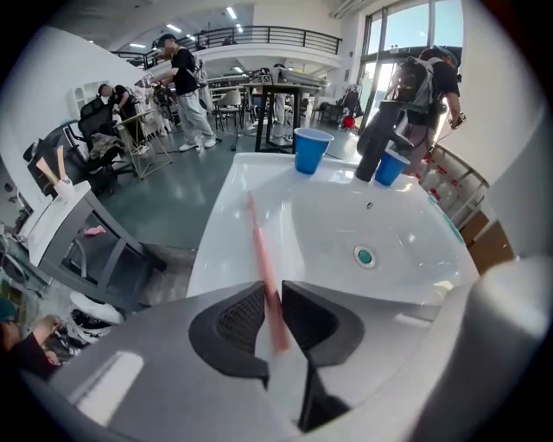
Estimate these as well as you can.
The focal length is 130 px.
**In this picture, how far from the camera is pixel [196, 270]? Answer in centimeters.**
about 11.7 centimeters

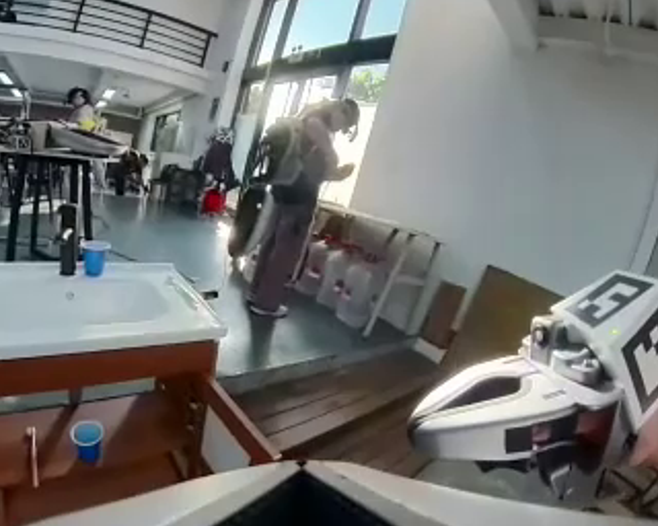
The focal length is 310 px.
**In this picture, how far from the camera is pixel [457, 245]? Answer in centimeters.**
about 236.7 centimeters

